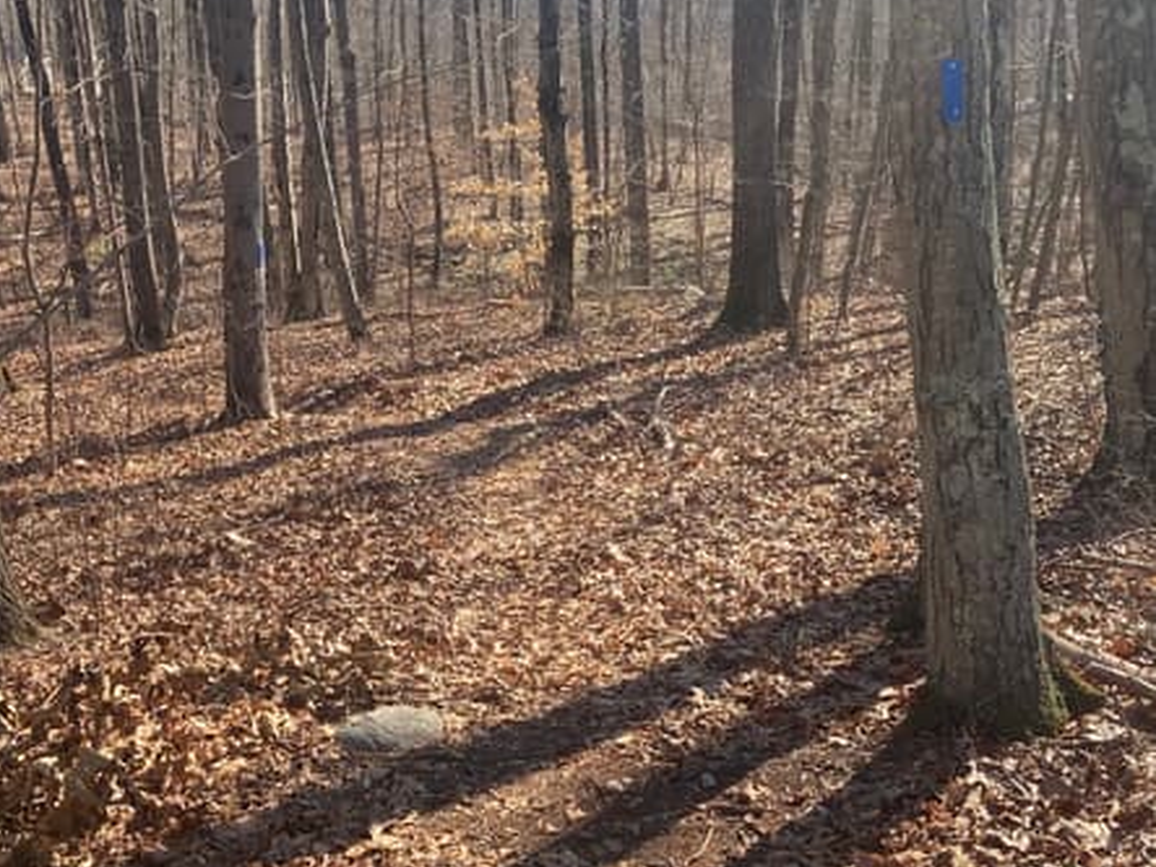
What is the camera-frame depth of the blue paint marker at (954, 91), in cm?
404.7
